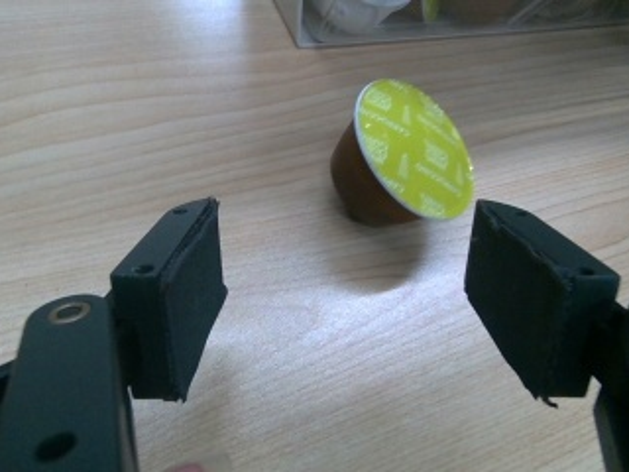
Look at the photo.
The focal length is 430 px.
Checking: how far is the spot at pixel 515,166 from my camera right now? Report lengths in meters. 0.195
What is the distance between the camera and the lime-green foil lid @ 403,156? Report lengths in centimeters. 13.5
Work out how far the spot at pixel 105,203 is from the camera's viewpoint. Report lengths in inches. 6.1
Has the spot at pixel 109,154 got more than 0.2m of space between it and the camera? no
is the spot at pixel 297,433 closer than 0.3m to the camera yes
